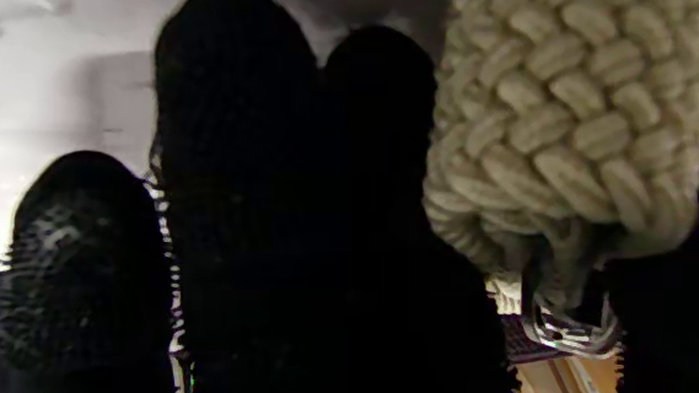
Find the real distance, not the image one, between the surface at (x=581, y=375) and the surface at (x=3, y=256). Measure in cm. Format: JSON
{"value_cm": 95.9}
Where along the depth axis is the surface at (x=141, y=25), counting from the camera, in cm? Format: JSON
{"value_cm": 8.3}
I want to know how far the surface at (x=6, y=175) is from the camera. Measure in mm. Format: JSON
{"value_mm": 118}
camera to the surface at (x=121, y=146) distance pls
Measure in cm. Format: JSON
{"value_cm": 11.3}
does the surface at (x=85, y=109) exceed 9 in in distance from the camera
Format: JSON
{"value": false}
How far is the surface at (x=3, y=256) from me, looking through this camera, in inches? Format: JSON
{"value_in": 6.1}
